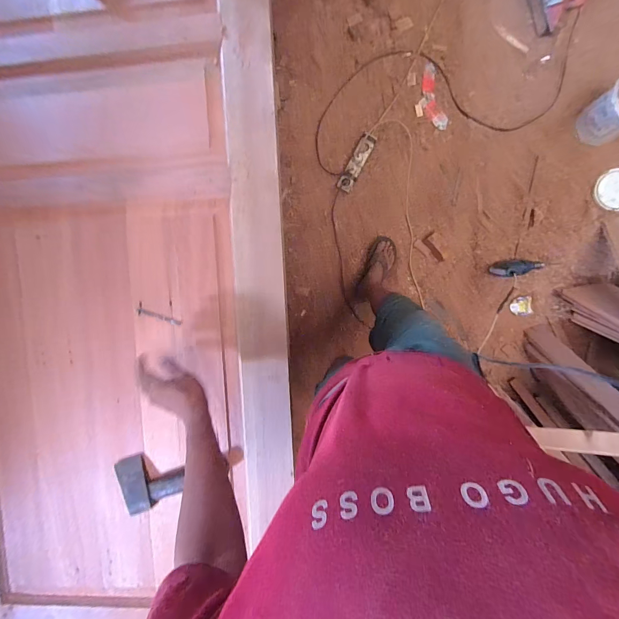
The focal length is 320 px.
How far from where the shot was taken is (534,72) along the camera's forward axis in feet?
4.98

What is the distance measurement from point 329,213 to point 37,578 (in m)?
1.53

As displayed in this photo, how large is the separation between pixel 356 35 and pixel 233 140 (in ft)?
4.24

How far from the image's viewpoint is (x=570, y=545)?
0.16 meters

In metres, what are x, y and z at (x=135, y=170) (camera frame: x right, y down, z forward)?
(-0.386, -0.309, 0.715)

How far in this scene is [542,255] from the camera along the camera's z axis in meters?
1.48

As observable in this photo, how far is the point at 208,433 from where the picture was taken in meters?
0.52

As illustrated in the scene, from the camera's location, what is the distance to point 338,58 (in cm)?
150.8

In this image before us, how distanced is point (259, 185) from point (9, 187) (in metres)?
0.59

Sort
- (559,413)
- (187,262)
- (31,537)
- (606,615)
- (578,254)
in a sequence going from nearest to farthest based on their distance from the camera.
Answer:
(606,615)
(187,262)
(31,537)
(559,413)
(578,254)

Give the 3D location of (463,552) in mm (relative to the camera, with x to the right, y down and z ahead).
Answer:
(80, 127, 168)

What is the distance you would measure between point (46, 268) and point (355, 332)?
3.718ft

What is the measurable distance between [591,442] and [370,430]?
1.10 meters

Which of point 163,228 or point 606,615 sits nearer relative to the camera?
point 606,615

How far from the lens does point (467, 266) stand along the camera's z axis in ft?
4.78

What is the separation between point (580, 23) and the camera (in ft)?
4.59

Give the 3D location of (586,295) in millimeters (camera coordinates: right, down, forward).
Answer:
(1185, -58, 1380)

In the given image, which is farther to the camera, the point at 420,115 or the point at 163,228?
the point at 420,115

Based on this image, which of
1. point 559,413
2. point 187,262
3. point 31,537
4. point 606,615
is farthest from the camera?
point 559,413

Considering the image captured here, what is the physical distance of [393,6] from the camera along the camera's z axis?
1.50m

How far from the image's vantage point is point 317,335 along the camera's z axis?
151.0 centimetres

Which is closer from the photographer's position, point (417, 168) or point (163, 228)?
point (163, 228)

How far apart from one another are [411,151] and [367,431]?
147.3 centimetres
